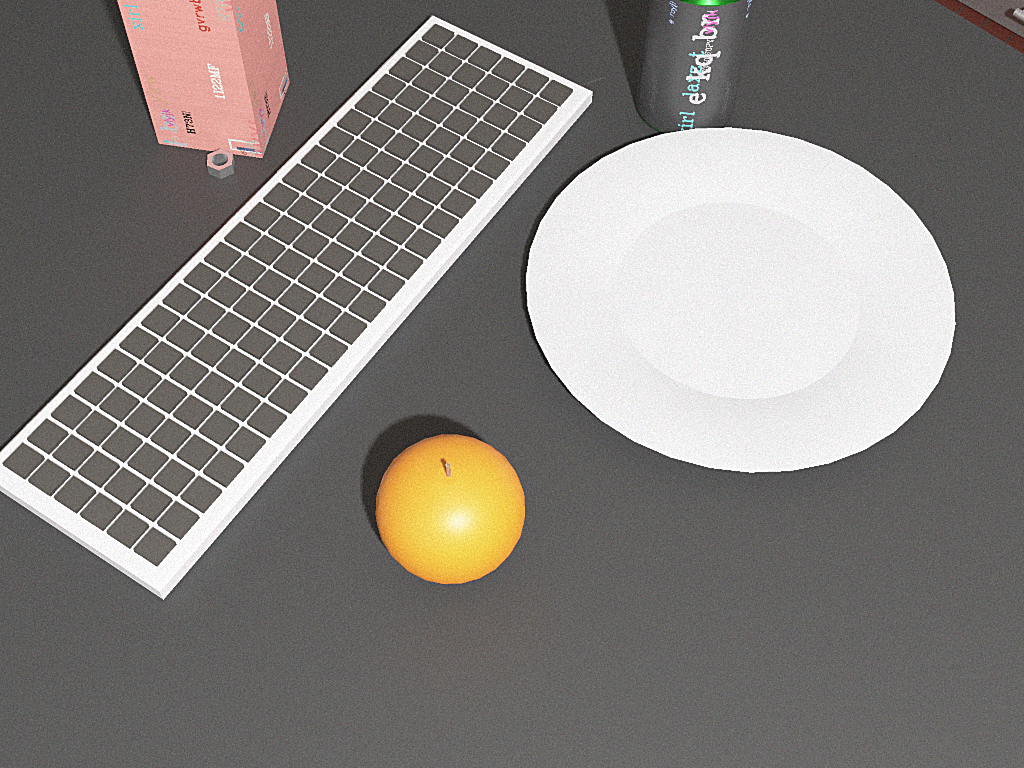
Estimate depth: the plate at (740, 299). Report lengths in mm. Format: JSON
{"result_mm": 869}
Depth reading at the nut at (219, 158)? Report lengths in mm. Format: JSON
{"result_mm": 927}
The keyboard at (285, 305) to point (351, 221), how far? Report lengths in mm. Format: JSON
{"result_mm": 75}
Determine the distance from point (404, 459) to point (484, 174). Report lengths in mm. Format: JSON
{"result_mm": 245}
